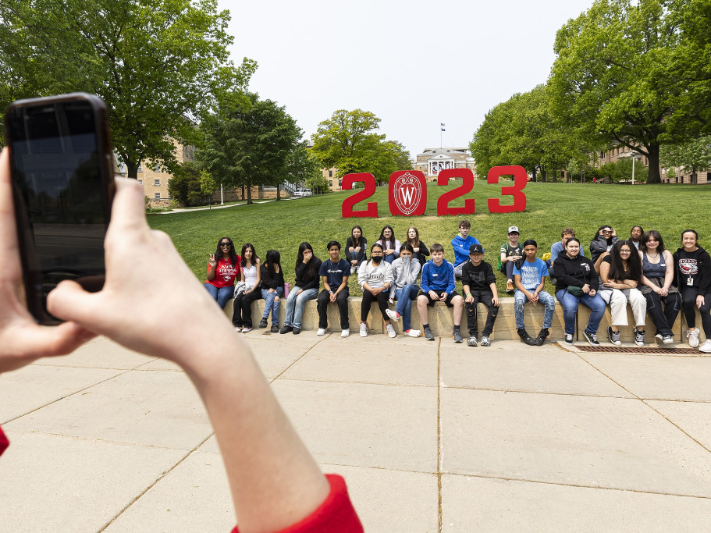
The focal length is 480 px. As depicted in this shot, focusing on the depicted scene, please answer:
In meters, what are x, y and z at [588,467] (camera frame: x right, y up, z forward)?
(1.67, -1.44, 3.48)

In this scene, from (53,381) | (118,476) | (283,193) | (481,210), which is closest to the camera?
(118,476)

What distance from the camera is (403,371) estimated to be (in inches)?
228

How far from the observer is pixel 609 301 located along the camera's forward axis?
7447 mm

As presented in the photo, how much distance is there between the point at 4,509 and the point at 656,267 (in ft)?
27.4

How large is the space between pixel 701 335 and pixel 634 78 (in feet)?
96.8

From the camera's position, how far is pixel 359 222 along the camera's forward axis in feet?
56.5

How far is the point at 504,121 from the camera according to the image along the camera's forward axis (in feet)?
188

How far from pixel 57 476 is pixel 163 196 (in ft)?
221

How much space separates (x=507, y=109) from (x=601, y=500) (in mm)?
61547

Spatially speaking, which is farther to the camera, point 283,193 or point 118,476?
point 283,193

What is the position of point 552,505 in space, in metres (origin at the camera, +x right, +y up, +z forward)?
(1.22, -1.48, 3.00)

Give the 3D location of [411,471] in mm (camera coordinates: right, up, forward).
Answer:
(393, -1445, 3373)

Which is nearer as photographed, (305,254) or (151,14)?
(305,254)

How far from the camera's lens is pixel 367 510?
291 centimetres

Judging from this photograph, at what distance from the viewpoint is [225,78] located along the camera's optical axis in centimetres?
2578

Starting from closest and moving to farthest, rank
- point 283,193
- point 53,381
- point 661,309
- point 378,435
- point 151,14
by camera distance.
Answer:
point 378,435, point 53,381, point 661,309, point 151,14, point 283,193

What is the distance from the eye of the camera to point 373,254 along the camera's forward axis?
8230mm

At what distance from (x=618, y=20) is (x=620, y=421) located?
38.1 m

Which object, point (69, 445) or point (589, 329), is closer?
point (69, 445)

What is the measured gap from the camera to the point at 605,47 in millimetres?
32761

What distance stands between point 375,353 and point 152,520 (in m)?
4.23

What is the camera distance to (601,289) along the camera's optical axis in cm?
767
